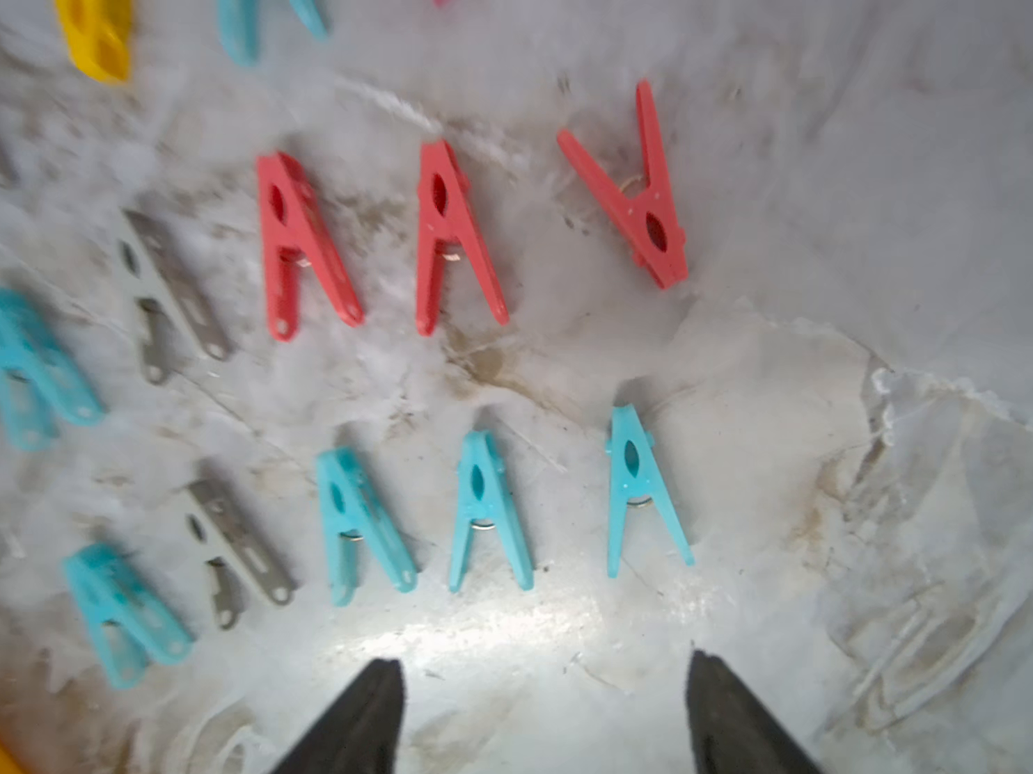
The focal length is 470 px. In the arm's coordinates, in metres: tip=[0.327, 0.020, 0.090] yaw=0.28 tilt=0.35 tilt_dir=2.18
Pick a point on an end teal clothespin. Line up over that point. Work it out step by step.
End teal clothespin: pixel (638, 491)
Going straight down, the gripper lands at: (575, 533)
Gap right in the image ≈ 0.021 m
Gap up in the image ≈ 0.019 m
Image right, in the arm's axes = (cos(yaw), sin(yaw)) = (cos(0.28), sin(0.28)) = (0.961, 0.276)
Image up, in the arm's axes = (-sin(yaw), cos(yaw)) = (-0.276, 0.961)
Move = gap right * image right + gap up * image up = 0.021 * (0.961, 0.276) + 0.019 * (-0.276, 0.961) = (0.015, 0.024) m
Target = tip + move = (0.327, 0.020) + (0.015, 0.024) = (0.342, 0.044) m
Distance to move = sqrt(0.015^2 + 0.024^2) = 0.028 m
Lined up to begin with (within 0.02 m)? 0.028 >= 0.02, so no
